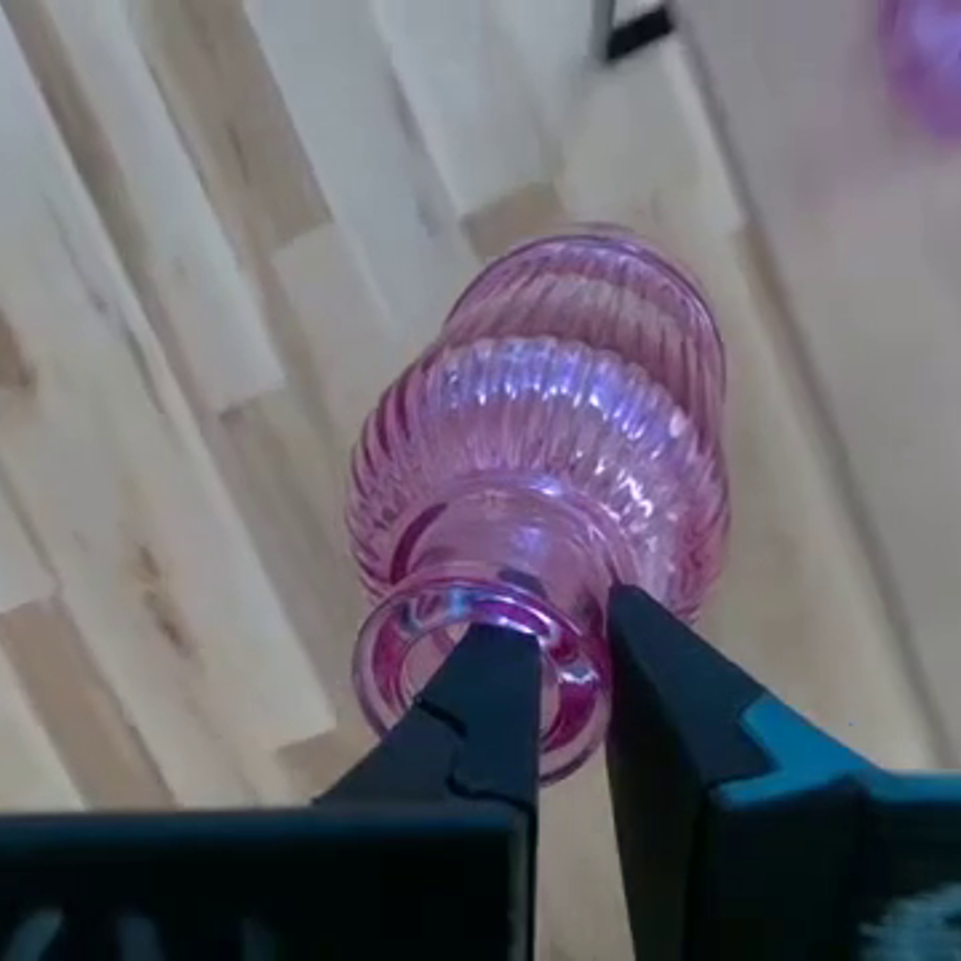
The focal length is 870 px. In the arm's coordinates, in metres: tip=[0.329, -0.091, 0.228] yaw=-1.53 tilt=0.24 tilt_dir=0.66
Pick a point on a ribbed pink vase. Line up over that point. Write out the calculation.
Ribbed pink vase: pixel (551, 481)
Where the gripper would land: (595, 432)
Offset right in the image: about -0.003 m
Offset up in the image: about 0.017 m (measured parallel to the ground, though from here the point appears below the landing spot)
Image right, in the arm's axes = (cos(yaw), sin(yaw)) = (cos(-1.53), sin(-1.53)) = (0.041, -0.999)
Image up, in the arm's axes = (-sin(yaw), cos(yaw)) = (0.999, 0.041)
Move = offset right * image right + offset up * image up = -0.003 * (0.041, -0.999) + 0.017 * (0.999, 0.041) = (0.017, 0.004) m
New position = tip + move = (0.329, -0.091) + (0.017, 0.004) = (0.346, -0.087) m
Length of the move = sqrt(0.017^2 + 0.004^2) = 0.017 m
Lined up before the move (within 0.02 m)? 0.017 < 0.02, so yes
